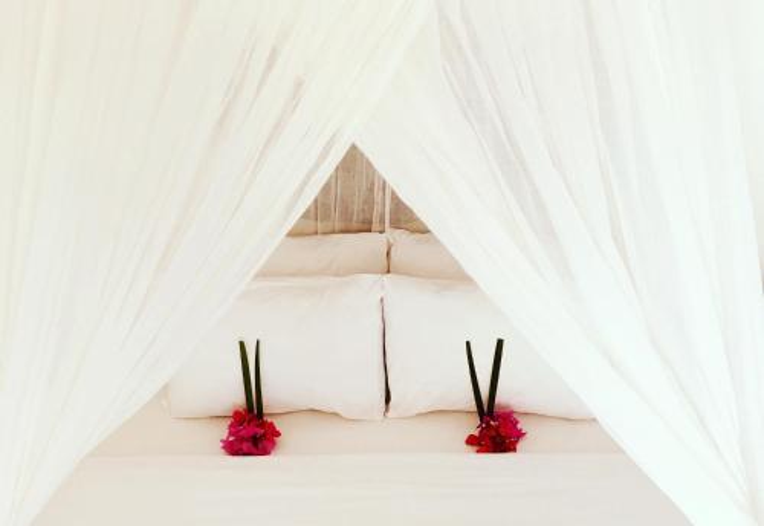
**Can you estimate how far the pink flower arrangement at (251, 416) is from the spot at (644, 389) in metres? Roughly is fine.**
1.5m

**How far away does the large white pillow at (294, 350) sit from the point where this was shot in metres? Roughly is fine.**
3.8m

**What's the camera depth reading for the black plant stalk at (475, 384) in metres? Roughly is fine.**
3.8m

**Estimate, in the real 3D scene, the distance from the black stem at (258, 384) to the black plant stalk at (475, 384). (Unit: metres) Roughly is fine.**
0.7m

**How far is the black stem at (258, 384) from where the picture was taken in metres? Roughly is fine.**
3.8m

